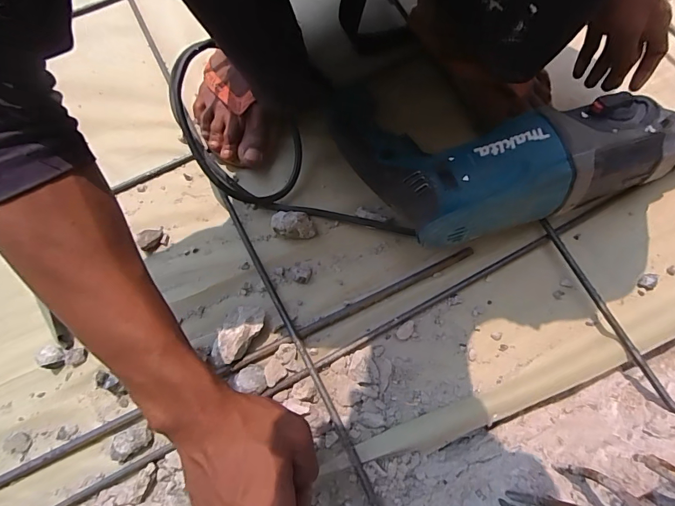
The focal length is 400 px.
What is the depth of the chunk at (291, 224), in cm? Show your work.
Endpoints: (270, 225), (316, 227)
True size ≈ 4.7 cm
Size in the image = √((316 - 270)² + (227 - 225)²) = 46 px
Depth = focal length · true size / size in the image = 400 · 4.7 / 46 = 40.9 cm
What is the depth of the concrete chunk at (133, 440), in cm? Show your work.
Endpoints: (109, 454), (151, 431)
True size ≈ 4.2 cm
Size in the image = √((151 - 109)² + (454 - 431)²) = 48 px
Depth = focal length · true size / size in the image = 400 · 4.2 / 48 = 35.0 cm
